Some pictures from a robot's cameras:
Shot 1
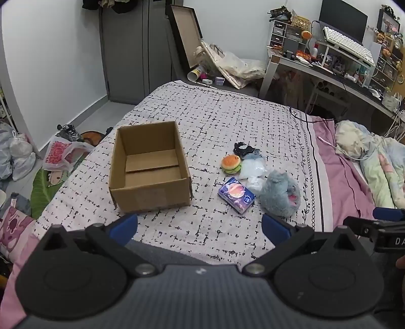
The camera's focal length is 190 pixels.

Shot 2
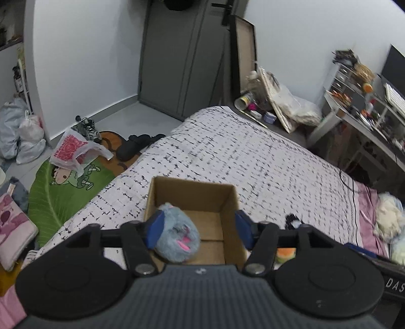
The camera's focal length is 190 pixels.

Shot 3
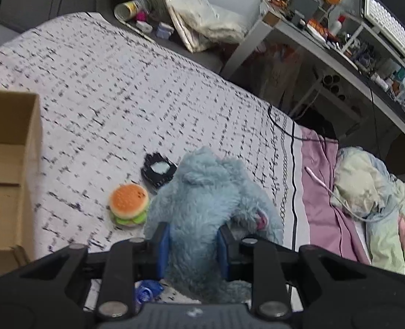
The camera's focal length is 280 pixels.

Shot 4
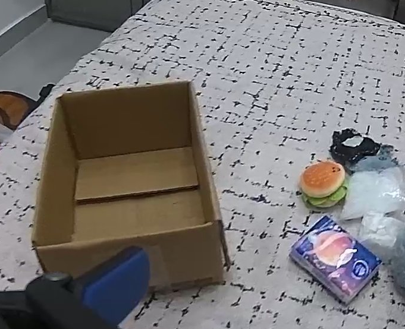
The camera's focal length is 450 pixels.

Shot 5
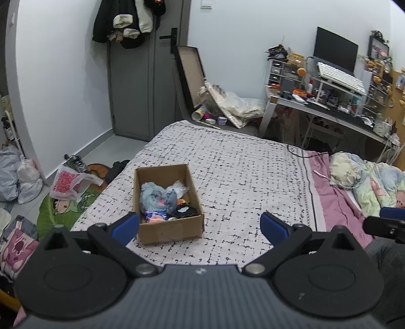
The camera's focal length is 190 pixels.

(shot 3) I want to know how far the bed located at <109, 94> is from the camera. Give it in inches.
19.0 in or so.
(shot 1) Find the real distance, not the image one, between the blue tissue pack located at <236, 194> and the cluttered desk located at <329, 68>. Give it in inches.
About 40.1 in apart.
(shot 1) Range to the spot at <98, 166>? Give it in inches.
It's roughly 18.6 in from the lens.
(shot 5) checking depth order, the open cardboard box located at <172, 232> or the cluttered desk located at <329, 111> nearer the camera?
The open cardboard box is closer to the camera.
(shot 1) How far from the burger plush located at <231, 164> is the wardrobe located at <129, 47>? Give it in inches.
My estimate is 57.1 in.
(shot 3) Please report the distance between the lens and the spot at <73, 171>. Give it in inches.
Its depth is about 13.6 in.
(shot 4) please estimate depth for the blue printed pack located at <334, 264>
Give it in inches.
Estimated at 15.0 in.
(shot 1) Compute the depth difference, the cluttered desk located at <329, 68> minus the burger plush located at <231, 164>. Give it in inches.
Approximately 13.2 in.
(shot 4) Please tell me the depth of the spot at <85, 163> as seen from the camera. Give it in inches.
Its depth is about 20.8 in.
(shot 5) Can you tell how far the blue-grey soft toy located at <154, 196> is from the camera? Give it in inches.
19.5 in or so.
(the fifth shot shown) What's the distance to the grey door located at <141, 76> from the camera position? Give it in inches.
About 56.2 in from the camera.
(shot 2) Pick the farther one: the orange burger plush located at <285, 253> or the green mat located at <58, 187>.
It's the green mat.
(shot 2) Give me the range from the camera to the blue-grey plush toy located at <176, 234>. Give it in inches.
That's 11.7 in.
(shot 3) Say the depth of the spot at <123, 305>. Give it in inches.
Maybe 2.4 in.
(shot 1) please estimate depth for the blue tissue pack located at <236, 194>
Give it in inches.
The depth is 15.9 in.
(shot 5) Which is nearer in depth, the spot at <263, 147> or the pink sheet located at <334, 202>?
It's the pink sheet located at <334, 202>.
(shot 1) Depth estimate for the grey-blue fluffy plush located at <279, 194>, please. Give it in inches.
Estimated at 14.3 in.
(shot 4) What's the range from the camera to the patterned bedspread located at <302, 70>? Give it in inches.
Looks like 25.9 in.
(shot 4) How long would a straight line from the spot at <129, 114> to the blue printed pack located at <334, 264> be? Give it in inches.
About 10.9 in apart.
